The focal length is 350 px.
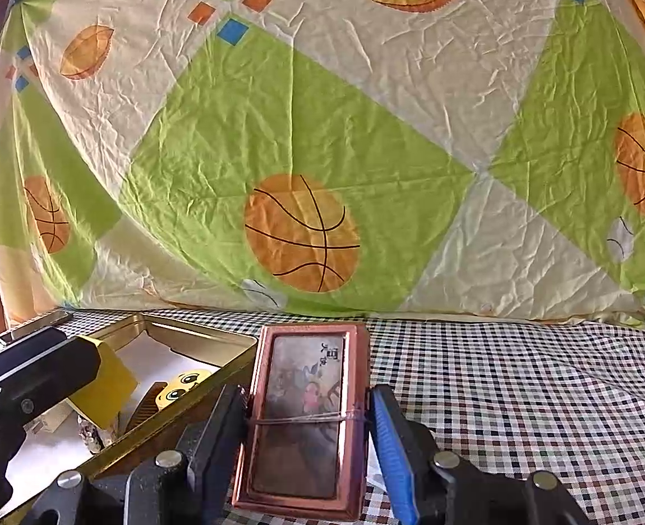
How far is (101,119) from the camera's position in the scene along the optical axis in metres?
0.45

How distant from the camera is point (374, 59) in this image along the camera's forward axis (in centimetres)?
39.1

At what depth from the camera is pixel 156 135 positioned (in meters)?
0.45

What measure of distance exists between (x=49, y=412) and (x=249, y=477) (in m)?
0.25

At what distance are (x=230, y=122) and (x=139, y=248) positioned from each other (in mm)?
257

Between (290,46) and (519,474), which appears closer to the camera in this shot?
(519,474)

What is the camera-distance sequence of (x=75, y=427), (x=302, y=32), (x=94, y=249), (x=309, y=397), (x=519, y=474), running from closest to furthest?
(x=309, y=397)
(x=519, y=474)
(x=75, y=427)
(x=302, y=32)
(x=94, y=249)

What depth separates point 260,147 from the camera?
433 millimetres

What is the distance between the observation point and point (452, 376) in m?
0.32

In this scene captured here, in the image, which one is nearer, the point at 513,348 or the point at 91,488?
the point at 91,488

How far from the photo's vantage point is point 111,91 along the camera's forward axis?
0.44 metres

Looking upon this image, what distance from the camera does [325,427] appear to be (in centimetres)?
10.1

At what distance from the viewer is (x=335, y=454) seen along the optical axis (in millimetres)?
94

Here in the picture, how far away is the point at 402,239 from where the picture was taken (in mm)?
431

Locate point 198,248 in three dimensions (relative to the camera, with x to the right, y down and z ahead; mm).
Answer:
(-182, -23, 486)

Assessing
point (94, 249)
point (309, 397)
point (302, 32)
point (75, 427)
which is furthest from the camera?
point (94, 249)

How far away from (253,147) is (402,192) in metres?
0.20

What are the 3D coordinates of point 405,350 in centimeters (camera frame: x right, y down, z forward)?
(9.8, 10.1, 38.4)

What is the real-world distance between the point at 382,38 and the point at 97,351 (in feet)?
1.51

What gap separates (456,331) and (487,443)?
8.66 inches

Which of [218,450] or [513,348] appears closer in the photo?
[218,450]

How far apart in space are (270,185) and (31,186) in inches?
20.06

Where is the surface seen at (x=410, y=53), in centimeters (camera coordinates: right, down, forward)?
(11.7, -27.6, 38.3)
